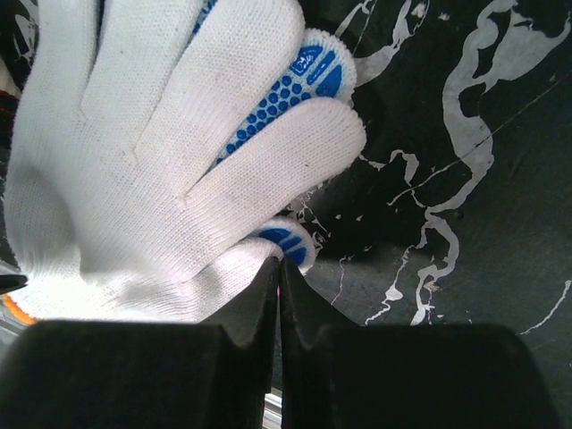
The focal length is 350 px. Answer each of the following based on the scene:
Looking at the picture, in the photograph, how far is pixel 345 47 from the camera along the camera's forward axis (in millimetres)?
106

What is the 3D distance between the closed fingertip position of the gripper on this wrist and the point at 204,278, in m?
0.036

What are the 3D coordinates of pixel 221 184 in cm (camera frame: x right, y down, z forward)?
(-2.5, -1.3, 13.5)

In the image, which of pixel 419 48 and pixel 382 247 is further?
pixel 382 247

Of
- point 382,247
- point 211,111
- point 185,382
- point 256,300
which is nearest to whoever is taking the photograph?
point 185,382

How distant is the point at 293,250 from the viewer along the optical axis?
5.79 inches

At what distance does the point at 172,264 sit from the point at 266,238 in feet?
0.144

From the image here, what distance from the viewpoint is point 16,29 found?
0.470 feet

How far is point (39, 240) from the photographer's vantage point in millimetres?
175

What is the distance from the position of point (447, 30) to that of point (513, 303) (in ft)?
0.342

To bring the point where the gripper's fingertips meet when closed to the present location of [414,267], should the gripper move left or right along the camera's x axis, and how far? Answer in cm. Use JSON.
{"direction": "right", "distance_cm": 5.4}

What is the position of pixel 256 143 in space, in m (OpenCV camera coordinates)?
(-0.011, -0.027, 0.124)

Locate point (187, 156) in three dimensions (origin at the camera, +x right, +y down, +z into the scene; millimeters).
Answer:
(-38, -23, 133)

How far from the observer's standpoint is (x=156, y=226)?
149 millimetres

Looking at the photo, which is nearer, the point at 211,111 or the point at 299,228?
the point at 211,111

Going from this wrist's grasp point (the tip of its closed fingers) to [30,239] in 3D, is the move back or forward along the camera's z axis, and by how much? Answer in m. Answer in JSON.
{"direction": "forward", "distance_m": 0.027}

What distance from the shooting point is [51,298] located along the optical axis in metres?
0.192

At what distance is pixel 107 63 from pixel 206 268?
0.088 metres

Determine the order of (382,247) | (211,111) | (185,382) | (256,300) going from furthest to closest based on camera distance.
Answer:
(382,247) → (211,111) → (256,300) → (185,382)

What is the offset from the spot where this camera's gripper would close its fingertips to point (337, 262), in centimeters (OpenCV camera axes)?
(2.4, 0.0, 0.3)

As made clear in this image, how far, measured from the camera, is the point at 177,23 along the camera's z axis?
109mm

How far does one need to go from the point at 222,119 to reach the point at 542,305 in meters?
0.139

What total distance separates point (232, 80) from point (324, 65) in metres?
0.030

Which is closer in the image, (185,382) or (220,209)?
(185,382)

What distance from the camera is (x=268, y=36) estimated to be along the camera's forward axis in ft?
0.339

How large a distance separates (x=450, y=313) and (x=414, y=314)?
1.5 centimetres

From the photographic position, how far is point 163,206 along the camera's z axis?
14.5 centimetres
